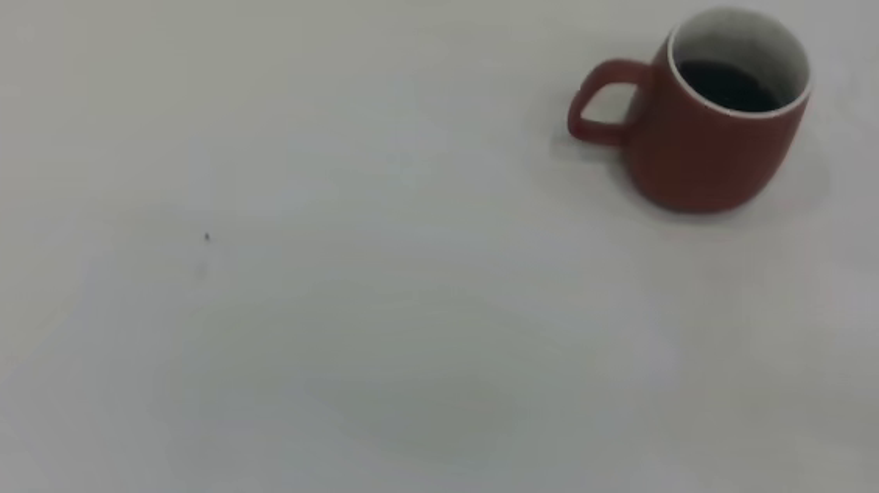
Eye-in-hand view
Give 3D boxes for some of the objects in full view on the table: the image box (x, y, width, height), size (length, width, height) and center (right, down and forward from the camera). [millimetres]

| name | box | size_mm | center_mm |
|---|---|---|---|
| red mug | [568, 8, 243, 205] | [108, 87, 86] | [139, -68, 565] |

